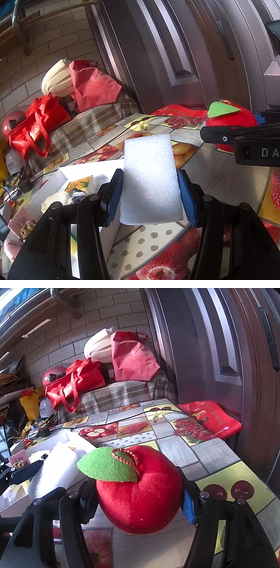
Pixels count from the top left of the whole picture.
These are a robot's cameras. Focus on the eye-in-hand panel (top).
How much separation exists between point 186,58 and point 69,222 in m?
0.728

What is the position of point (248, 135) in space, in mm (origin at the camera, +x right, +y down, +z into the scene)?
(81, -4, 75)

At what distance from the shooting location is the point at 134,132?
47.8 centimetres

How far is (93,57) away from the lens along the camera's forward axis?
91.2 centimetres

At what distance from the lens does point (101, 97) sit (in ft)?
2.177

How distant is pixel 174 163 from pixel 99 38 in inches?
40.96

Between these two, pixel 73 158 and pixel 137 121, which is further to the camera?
pixel 137 121

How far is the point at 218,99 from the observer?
1.691 feet

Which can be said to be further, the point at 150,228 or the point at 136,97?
the point at 136,97

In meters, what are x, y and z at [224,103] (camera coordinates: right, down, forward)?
(0.090, -0.040, 0.117)

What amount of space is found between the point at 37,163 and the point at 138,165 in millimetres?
746

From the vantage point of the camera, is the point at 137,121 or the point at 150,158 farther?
the point at 137,121

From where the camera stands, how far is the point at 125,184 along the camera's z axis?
0.363 ft

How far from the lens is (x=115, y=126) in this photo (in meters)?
0.604

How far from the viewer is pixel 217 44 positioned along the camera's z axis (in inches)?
11.33

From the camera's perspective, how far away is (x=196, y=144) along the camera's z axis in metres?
0.274

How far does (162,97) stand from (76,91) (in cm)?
55.2

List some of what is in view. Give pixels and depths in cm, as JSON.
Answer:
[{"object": "white foam block", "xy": [150, 178], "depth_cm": 10.9}, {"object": "white box", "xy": [91, 170], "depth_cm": 28.0}]
